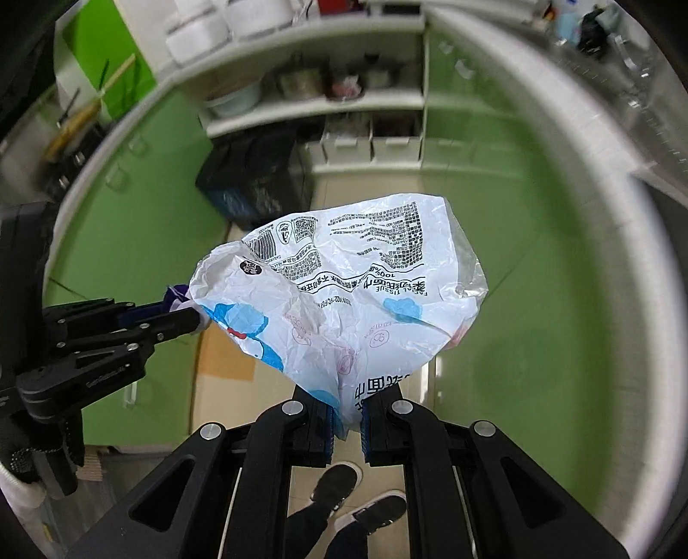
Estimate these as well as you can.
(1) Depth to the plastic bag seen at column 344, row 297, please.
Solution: 10.0 centimetres.
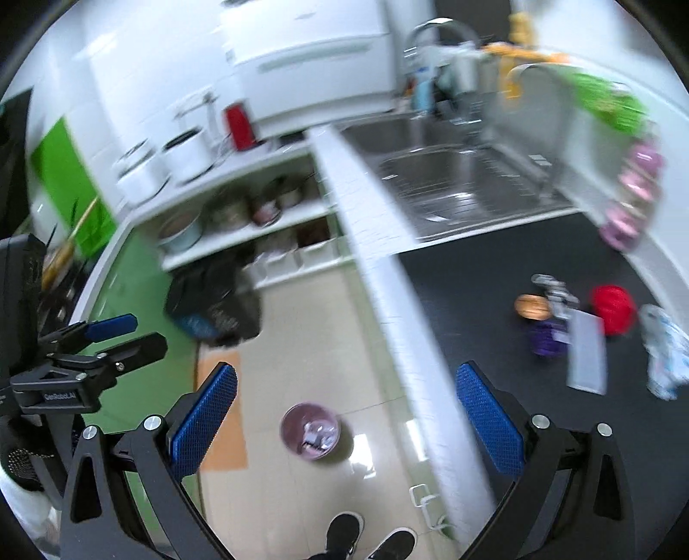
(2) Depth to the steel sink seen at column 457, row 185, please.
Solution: 65.3 centimetres.
